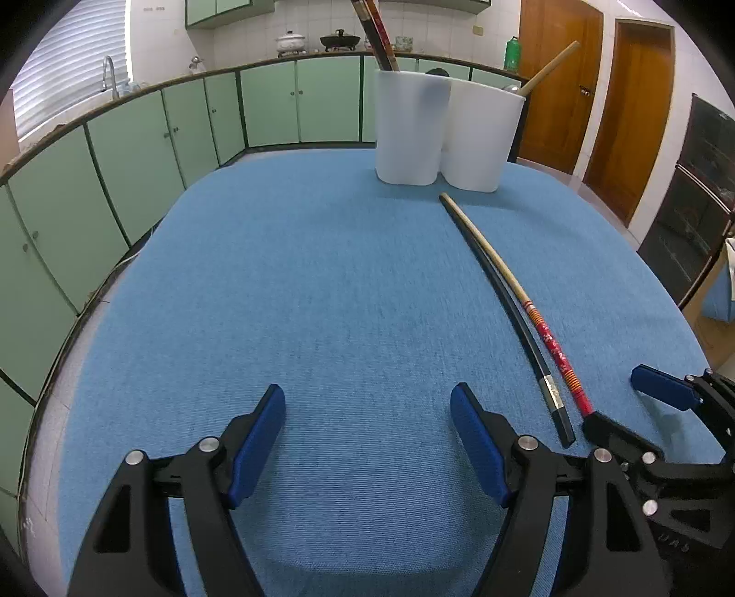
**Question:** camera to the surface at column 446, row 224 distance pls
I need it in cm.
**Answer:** about 22.2 cm

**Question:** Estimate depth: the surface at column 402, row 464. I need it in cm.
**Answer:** about 10.5 cm

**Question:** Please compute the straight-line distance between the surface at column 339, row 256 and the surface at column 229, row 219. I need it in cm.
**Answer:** about 12.2 cm

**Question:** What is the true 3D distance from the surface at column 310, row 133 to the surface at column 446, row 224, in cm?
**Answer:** about 207.2 cm

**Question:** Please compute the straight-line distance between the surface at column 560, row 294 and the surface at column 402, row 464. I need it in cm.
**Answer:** about 16.5 cm

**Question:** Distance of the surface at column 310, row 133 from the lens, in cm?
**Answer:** about 178.1 cm

